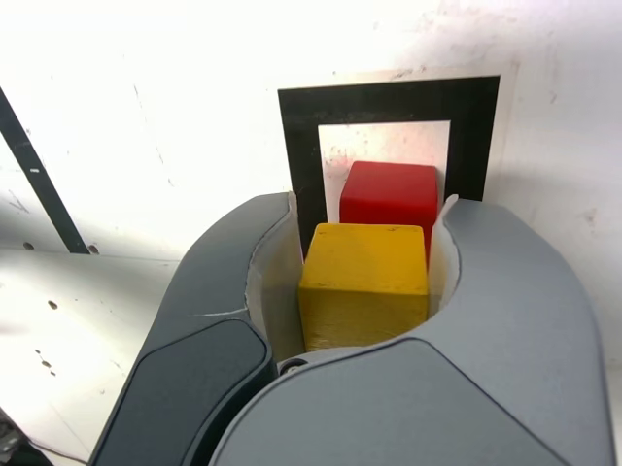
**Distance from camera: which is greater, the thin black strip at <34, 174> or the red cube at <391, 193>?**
The thin black strip.

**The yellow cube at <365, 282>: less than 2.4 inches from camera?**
No.

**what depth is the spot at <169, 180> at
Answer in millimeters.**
228 millimeters.

